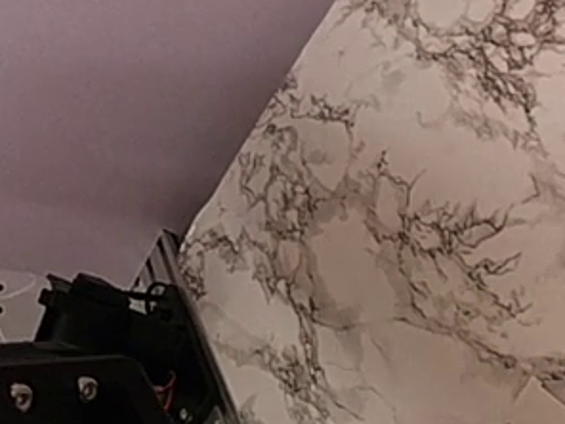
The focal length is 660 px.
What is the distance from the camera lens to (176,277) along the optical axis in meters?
0.71

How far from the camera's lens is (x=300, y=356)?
1.506ft

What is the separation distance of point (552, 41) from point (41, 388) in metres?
0.35

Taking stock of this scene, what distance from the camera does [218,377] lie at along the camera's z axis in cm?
54.1

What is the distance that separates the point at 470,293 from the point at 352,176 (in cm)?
17.5

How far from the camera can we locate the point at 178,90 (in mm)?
725

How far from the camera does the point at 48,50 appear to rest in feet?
2.18

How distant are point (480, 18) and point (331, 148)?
0.548 feet

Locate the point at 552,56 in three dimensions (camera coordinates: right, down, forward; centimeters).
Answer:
(16.4, -9.8, 37.4)

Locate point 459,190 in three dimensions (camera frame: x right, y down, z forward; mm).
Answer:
(108, -14, 395)

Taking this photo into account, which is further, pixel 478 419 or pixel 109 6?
pixel 109 6

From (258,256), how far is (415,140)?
187 millimetres

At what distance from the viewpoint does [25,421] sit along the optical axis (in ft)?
0.44

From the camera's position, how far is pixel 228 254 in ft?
2.05

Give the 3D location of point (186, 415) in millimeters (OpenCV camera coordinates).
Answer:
(-83, 171, 535)

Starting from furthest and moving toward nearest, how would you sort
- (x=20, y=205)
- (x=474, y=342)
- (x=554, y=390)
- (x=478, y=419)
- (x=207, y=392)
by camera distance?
(x=20, y=205) > (x=207, y=392) > (x=474, y=342) > (x=478, y=419) > (x=554, y=390)

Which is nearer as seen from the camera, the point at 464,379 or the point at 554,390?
the point at 554,390

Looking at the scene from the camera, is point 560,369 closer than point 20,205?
Yes

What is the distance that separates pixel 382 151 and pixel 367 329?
140 millimetres

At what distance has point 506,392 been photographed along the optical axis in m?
0.30

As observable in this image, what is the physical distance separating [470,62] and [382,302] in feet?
0.59

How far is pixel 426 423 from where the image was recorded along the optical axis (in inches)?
13.22

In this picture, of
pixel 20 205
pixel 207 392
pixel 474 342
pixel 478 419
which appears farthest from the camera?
pixel 20 205
